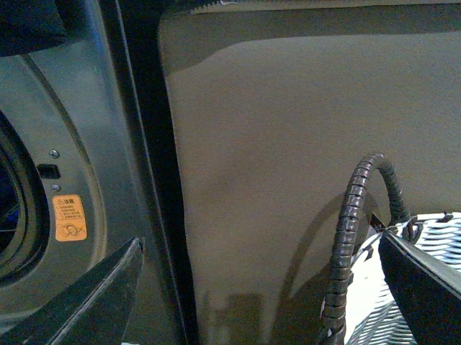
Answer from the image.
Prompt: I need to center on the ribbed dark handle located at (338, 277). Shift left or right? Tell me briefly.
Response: The answer is right.

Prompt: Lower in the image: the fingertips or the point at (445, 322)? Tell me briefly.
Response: In the image, the point at (445, 322) appears lower than the fingertips.

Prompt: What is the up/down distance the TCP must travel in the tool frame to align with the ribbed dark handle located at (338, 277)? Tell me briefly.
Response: Jog 2.1 inches down.

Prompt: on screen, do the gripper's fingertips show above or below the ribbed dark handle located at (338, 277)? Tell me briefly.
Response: The gripper's fingertips appear above the ribbed dark handle located at (338, 277) in the shot.

